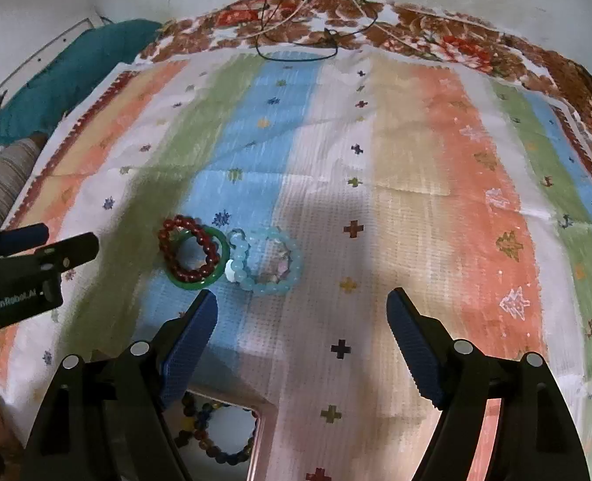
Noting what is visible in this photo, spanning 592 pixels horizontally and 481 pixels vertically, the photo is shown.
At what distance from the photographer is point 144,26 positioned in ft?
1.934

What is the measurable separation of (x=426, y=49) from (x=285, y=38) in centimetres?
35.6

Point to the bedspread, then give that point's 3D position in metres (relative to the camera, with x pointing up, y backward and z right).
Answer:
(416,159), at (0.100, -0.303, 0.150)

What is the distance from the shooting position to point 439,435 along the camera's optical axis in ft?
0.142

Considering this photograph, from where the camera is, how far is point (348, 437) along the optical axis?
16.7 cm

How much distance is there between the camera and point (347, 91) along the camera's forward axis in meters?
0.391

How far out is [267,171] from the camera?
12.23 inches

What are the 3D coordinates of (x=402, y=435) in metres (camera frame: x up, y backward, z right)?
(-0.157, -0.161, 0.082)

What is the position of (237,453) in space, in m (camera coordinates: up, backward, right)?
(-0.174, -0.165, -0.049)

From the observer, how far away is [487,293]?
0.217m

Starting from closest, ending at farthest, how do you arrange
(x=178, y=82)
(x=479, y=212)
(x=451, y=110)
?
(x=479, y=212) < (x=451, y=110) < (x=178, y=82)

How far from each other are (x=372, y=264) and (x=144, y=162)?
0.346 m

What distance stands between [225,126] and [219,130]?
1.0 cm

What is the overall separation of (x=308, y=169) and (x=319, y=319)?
17.1 centimetres

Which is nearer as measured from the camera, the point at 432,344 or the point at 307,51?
the point at 432,344

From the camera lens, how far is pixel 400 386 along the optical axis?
18.4 cm

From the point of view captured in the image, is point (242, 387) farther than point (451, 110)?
No

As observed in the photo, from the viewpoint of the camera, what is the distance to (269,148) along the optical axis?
32.8 centimetres
